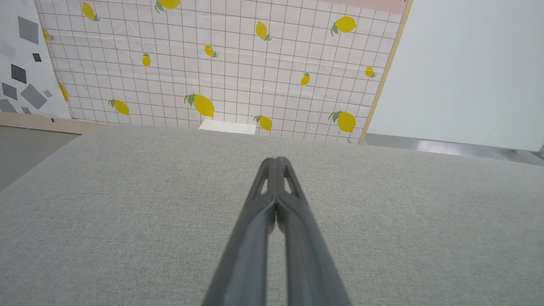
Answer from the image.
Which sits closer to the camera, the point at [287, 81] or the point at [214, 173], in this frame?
The point at [214, 173]
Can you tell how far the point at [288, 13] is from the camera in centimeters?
Approximately 75.0 cm
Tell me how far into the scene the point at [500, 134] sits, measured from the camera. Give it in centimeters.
Approximately 120.5 cm
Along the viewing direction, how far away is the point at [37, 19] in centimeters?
Approximately 72.6 cm
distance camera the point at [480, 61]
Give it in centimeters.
Approximately 99.8 cm
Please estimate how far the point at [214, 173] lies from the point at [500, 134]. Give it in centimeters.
Approximately 159.0 cm
